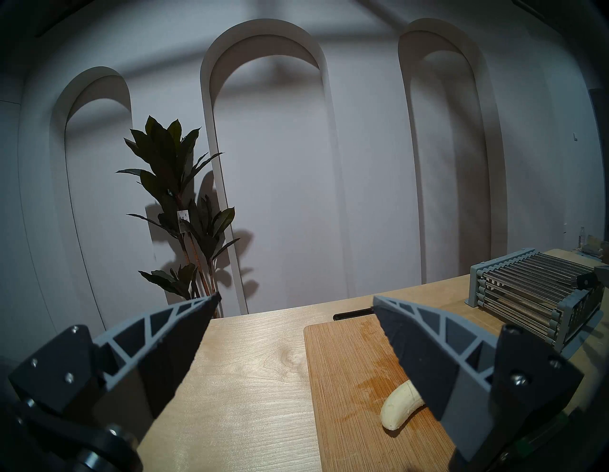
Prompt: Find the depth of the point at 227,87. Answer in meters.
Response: 1.51 m

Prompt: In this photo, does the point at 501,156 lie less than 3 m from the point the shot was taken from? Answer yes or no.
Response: yes

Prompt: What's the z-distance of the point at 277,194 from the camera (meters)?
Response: 1.65 m

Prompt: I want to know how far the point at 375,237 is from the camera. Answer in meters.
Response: 1.54 m

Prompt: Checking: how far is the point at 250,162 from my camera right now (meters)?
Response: 1.60 m

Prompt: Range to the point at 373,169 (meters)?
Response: 1.47 m

